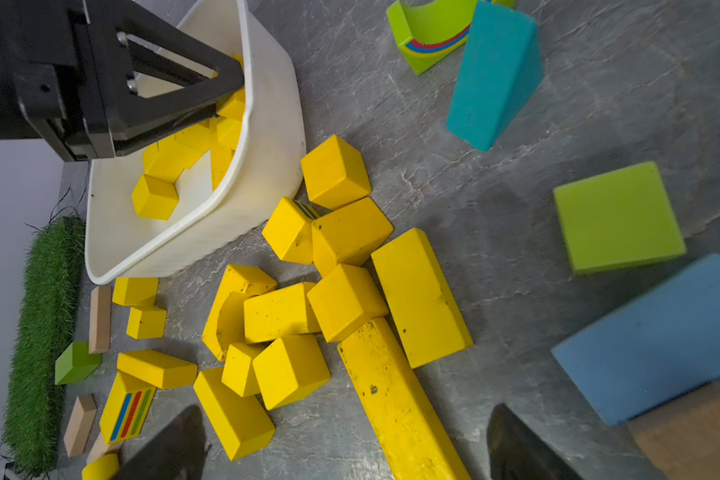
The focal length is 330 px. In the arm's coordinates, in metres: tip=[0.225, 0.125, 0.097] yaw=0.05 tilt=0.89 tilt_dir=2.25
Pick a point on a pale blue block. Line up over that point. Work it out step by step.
Pale blue block: at (678, 336)
Going straight down, the gripper lands at: (444, 382)
Error right in the picture ≈ 0.086 m
Error up in the picture ≈ 0.025 m
Picture right, in the arm's axes = (cos(yaw), sin(yaw)) = (cos(0.05), sin(0.05)) = (0.999, 0.050)
Picture up, in the arm's axes = (-sin(yaw), cos(yaw)) = (-0.050, 0.999)
Move = error right × picture right + error up × picture up = 0.086 × (0.999, 0.050) + 0.025 × (-0.050, 0.999) = (0.085, 0.029) m
Goal = tip + move = (0.225, 0.125) + (0.085, 0.029) = (0.310, 0.154) m
Length of the move = √(0.085² + 0.029²) = 0.090 m
Lined up before moving (within 0.02 m)? 0.090 ≥ 0.02, so no
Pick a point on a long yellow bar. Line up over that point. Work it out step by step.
Long yellow bar: at (407, 441)
Going straight down, the gripper lands at: (444, 382)
Error right in the picture ≈ -0.014 m
Error up in the picture ≈ -0.024 m
Picture right, in the arm's axes = (cos(yaw), sin(yaw)) = (cos(0.05), sin(0.05)) = (0.999, 0.050)
Picture up, in the arm's axes = (-sin(yaw), cos(yaw)) = (-0.050, 0.999)
Move = error right × picture right + error up × picture up = -0.014 × (0.999, 0.050) + (-0.024) × (-0.050, 0.999) = (-0.013, -0.025) m
Goal = tip + move = (0.225, 0.125) + (-0.013, -0.025) = (0.212, 0.100) m
Length of the move = √((-0.013)² + (-0.025)²) = 0.028 m
Lined up before moving (within 0.02 m)? 0.028 ≥ 0.02, so no
